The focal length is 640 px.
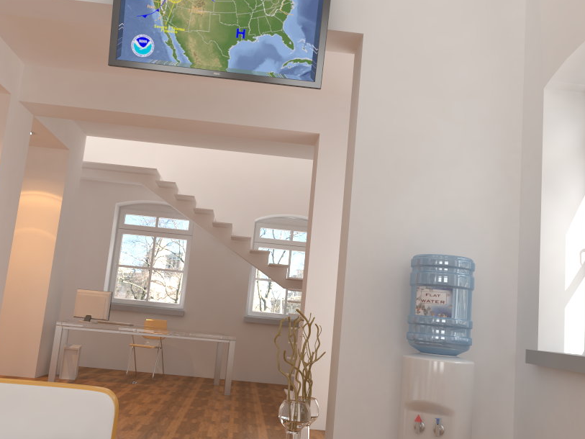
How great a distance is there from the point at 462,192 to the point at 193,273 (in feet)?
22.2

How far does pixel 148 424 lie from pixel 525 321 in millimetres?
3424

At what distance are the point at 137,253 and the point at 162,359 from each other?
3.40 metres

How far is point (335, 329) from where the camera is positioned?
4.25 m

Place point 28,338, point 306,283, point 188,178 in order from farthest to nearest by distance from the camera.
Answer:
1. point 188,178
2. point 28,338
3. point 306,283

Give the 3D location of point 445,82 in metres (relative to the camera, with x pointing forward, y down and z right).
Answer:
(4.32, -0.93, 1.04)

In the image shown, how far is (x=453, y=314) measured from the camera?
12.0ft

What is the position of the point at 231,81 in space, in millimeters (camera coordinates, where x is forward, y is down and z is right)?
(6567, -1427, -634)

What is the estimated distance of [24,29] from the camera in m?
5.71

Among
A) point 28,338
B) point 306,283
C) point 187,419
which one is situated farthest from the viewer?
point 28,338

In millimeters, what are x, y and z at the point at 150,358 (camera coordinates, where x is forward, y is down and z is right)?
(10084, 2195, -2249)

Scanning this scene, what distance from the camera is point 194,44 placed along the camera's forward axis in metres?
4.10

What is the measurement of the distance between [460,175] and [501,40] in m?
1.01

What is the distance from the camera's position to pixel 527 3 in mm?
4423

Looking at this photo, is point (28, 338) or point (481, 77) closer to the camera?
point (481, 77)

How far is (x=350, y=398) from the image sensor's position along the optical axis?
396cm

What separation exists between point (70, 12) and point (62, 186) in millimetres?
4455

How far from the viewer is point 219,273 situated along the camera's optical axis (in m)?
10.4

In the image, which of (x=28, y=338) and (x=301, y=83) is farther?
(x=28, y=338)

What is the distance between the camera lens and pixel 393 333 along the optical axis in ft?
13.3

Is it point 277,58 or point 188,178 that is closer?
point 277,58

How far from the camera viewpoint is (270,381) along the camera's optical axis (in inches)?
401

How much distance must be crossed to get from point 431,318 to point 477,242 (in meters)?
0.78
